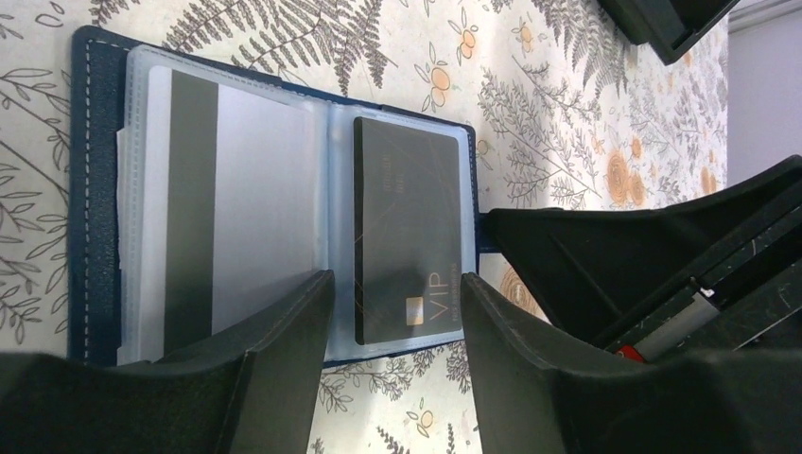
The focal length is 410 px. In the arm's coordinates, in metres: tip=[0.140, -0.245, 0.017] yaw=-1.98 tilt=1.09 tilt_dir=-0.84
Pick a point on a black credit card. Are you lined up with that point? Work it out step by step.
Black credit card: at (408, 238)
Going straight down, the gripper lands at: (384, 281)
Offset right in the picture ≈ 0.012 m
Offset up in the picture ≈ 0.017 m
Picture right, in the arm's axes = (cos(yaw), sin(yaw)) = (cos(-1.98), sin(-1.98)) = (-0.398, -0.917)
Picture up, in the arm's axes = (-sin(yaw), cos(yaw)) = (0.917, -0.398)
Move = offset right × picture right + offset up × picture up = 0.012 × (-0.398, -0.917) + 0.017 × (0.917, -0.398) = (0.011, -0.018) m
Goal = tip + move = (0.140, -0.245) + (0.011, -0.018) = (0.151, -0.263) m
Length of the move = √(0.011² + (-0.018)²) = 0.021 m
Lined up (within 0.02 m)? 0.021 ≥ 0.02, so no
